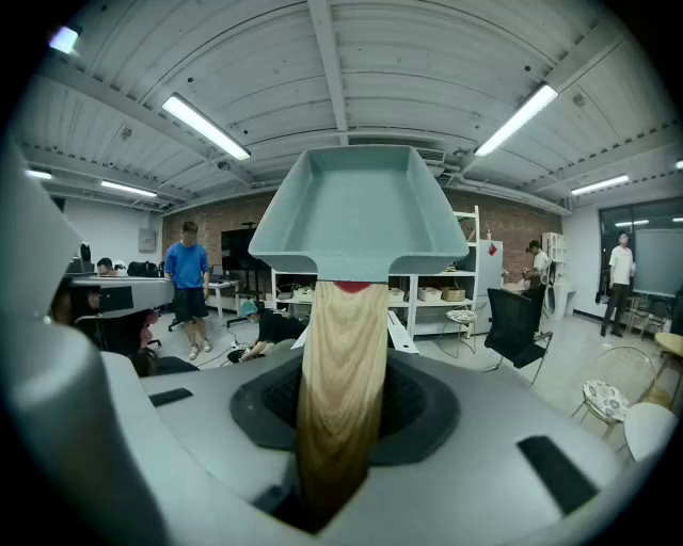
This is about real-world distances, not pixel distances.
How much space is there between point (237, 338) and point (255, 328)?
0.40 metres

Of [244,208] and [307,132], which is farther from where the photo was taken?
[244,208]

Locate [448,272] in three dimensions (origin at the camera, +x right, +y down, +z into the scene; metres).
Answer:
(1.449, 0.055, 2.014)

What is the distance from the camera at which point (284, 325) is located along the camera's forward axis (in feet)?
5.22

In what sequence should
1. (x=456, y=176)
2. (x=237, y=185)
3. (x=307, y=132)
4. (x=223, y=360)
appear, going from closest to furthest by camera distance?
(x=223, y=360) → (x=307, y=132) → (x=456, y=176) → (x=237, y=185)

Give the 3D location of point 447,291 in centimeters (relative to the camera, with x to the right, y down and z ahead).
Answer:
(146.4, 32.9, 204.9)

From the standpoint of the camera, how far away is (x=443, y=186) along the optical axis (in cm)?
240.1

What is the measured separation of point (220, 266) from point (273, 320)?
2300 millimetres

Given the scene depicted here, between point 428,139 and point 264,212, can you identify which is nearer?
point 428,139

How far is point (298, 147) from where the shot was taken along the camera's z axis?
6.991 feet

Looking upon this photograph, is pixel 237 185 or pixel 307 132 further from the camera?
pixel 237 185

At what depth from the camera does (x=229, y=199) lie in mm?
3075

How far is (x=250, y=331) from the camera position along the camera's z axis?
96.04 inches

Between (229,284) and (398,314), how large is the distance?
127.83 inches

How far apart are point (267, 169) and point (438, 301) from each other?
3757mm

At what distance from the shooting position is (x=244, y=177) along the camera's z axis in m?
2.64

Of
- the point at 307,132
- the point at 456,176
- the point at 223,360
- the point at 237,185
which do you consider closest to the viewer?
the point at 223,360

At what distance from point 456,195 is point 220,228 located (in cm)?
505.6

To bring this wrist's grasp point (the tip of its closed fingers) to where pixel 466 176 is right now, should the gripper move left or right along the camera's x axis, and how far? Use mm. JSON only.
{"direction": "right", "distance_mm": 2305}

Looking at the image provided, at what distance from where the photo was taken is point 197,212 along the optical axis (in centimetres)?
325.7

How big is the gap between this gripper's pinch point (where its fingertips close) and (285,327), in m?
1.71

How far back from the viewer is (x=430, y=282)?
8.637 feet

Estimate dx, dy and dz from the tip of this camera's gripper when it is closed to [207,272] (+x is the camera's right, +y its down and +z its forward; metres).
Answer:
(-1.773, -0.002, 1.619)

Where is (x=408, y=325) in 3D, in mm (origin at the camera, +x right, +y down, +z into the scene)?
(899, 810, 2119)

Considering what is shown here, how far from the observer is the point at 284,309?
2845 millimetres

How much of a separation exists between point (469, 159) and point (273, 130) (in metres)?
2.88

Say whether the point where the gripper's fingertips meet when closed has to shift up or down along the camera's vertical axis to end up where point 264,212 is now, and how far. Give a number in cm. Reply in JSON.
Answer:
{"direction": "up", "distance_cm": 118.2}
